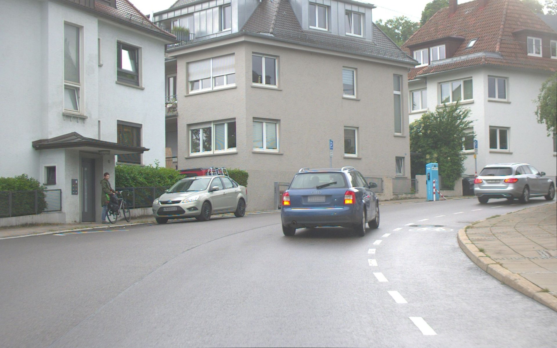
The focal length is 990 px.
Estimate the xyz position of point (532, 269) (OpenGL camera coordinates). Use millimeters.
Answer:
(3386, -1302, -13146)

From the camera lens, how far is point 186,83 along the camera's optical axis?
160 feet

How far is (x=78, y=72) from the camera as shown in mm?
34766

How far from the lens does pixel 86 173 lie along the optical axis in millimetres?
32893

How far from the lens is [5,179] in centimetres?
2979

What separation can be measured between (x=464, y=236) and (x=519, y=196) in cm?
1531

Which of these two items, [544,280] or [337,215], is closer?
[544,280]

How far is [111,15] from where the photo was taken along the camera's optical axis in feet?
117

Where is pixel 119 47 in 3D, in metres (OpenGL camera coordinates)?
(-5.81, 4.52, -36.78)

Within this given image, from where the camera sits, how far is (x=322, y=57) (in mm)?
48633

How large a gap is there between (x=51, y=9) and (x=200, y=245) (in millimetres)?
16991

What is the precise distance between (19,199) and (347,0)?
83.2ft

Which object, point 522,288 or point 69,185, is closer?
point 522,288

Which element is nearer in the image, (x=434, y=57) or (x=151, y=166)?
(x=151, y=166)

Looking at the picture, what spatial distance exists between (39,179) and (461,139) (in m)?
29.2

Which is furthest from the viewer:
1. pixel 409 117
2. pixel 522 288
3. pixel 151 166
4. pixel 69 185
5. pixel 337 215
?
pixel 409 117

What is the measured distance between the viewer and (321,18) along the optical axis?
51.4 m

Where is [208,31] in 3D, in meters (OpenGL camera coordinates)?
(-3.53, 7.10, -51.14)

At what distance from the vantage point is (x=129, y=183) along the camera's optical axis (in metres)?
35.7

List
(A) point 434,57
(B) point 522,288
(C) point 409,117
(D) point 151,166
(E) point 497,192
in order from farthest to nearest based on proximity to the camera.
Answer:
(A) point 434,57 → (C) point 409,117 → (D) point 151,166 → (E) point 497,192 → (B) point 522,288

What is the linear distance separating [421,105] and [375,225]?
42934mm

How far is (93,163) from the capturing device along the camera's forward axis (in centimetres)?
3360

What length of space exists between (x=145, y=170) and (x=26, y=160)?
228 inches
